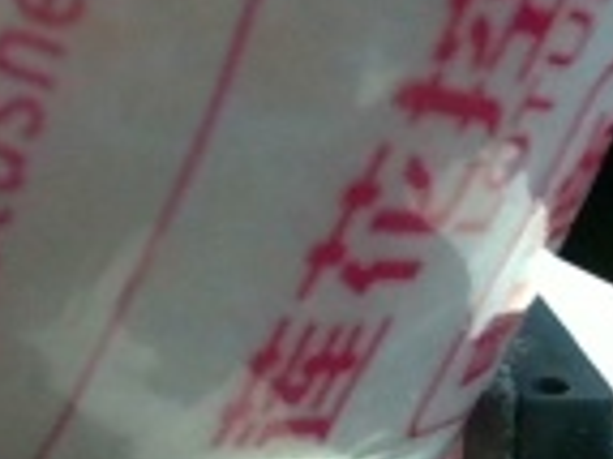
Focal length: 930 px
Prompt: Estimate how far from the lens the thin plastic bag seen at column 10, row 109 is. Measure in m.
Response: around 0.047m

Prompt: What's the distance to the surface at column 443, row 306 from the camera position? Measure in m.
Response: around 0.063m

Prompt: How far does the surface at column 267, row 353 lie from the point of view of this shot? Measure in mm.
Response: around 60mm

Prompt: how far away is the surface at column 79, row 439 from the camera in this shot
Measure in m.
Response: around 0.060m

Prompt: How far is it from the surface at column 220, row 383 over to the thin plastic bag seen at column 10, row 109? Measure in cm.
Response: around 2.3cm

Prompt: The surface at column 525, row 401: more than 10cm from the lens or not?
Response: no

